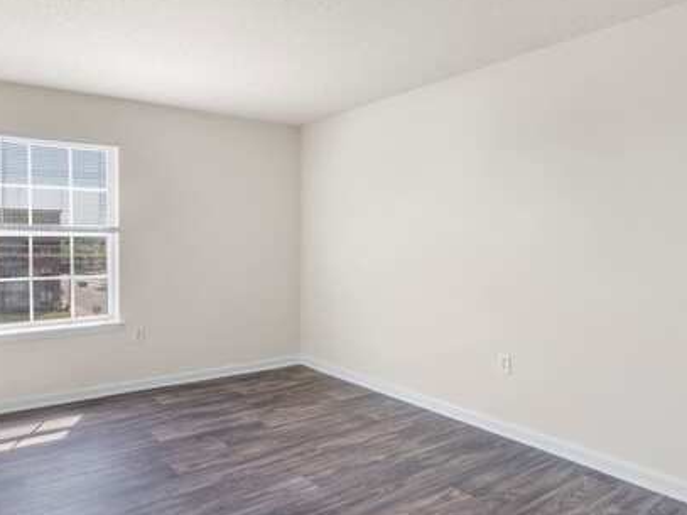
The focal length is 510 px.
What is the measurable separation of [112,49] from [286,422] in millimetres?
2800

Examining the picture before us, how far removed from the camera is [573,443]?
3383mm

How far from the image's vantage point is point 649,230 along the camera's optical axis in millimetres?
3024

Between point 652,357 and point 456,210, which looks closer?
point 652,357

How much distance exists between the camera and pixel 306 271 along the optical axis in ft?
17.7

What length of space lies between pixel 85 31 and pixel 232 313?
288cm

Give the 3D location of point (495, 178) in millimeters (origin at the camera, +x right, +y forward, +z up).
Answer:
(1022, 3713, 554)

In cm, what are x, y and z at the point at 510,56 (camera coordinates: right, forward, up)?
(108, 354, 134)

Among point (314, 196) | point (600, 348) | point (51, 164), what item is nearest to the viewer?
point (600, 348)

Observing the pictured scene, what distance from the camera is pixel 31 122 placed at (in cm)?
366

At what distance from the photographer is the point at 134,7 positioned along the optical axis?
2507mm

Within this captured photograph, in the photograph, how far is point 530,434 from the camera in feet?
11.8

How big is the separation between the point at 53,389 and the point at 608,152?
4.18m

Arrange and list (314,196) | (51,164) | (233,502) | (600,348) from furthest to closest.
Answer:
(314,196) > (51,164) > (600,348) > (233,502)

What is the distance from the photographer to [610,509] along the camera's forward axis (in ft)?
9.30

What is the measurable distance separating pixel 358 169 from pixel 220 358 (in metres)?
2.20

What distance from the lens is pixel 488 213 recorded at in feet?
12.4

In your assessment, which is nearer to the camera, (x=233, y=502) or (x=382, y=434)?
(x=233, y=502)

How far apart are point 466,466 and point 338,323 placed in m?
2.05

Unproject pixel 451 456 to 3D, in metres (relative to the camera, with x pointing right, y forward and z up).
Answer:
(0.63, 3.34, -1.21)

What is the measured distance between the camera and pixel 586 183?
3.26m

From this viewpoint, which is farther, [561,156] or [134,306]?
[134,306]

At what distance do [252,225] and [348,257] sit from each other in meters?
1.01
